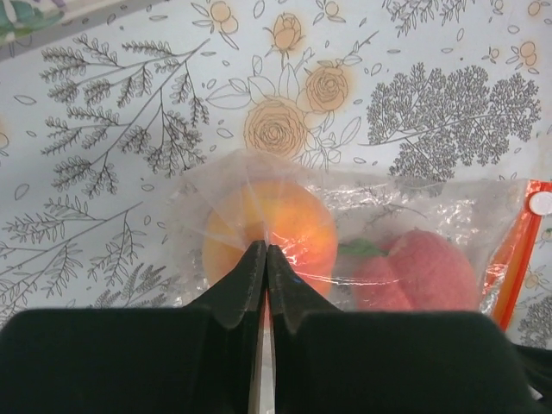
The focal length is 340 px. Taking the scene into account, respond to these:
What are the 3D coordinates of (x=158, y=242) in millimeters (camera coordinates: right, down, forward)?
(-70, 21, 214)

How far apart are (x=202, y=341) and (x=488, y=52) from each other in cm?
26.5

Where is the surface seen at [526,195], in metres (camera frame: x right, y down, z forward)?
(0.196, -0.011, 0.254)

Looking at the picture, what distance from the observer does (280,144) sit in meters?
0.210

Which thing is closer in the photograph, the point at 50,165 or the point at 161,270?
the point at 50,165

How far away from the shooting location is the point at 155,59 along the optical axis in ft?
0.604

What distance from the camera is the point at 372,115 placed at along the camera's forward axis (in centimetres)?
21.6

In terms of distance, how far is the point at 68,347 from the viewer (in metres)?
0.031

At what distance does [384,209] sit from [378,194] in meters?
0.012

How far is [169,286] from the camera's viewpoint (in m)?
0.224

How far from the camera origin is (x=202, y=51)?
18.7 centimetres

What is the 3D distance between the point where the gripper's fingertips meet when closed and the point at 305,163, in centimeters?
8.6

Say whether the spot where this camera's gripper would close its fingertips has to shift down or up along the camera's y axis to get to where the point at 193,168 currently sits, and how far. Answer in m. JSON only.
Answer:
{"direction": "up", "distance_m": 0.043}

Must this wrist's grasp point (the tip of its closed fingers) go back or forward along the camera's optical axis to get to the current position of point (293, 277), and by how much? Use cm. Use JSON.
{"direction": "back", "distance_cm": 4.8}

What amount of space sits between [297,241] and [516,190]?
7.70 inches

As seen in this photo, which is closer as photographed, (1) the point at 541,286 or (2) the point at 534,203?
(2) the point at 534,203

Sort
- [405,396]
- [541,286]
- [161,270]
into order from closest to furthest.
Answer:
[405,396], [161,270], [541,286]

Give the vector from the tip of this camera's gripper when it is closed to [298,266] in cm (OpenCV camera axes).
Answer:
(1.6, 1.0, 1.6)

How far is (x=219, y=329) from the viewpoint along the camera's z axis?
0.129 ft

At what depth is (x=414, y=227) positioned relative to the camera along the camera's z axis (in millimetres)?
245

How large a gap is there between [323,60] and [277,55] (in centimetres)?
2.8

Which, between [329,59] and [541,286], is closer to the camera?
[329,59]

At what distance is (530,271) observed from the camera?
27.9cm

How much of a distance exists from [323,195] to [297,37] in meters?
0.097

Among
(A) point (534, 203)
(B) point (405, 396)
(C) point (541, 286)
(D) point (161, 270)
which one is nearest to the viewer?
(B) point (405, 396)

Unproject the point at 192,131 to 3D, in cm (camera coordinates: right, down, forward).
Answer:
(-4.5, -4.6, 19.9)

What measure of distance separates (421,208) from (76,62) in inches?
9.22
